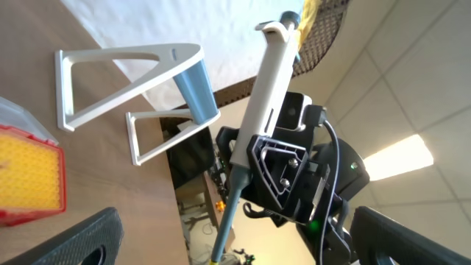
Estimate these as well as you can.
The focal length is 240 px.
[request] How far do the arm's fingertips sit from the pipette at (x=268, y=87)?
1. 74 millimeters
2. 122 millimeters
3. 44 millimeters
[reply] 2. 122 millimeters
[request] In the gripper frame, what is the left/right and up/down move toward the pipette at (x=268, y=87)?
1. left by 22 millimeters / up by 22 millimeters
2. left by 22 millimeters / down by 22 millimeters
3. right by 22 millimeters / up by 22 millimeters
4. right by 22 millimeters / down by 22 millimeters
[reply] 3. right by 22 millimeters / up by 22 millimeters
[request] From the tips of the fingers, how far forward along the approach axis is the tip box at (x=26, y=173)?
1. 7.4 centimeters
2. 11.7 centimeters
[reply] 2. 11.7 centimeters
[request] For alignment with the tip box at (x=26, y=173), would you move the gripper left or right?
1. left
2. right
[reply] 1. left
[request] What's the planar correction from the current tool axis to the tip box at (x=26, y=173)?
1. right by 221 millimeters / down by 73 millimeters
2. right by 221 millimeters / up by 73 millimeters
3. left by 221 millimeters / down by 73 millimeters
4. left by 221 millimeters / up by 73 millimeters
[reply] 3. left by 221 millimeters / down by 73 millimeters
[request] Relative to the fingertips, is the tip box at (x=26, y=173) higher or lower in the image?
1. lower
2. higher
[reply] 2. higher
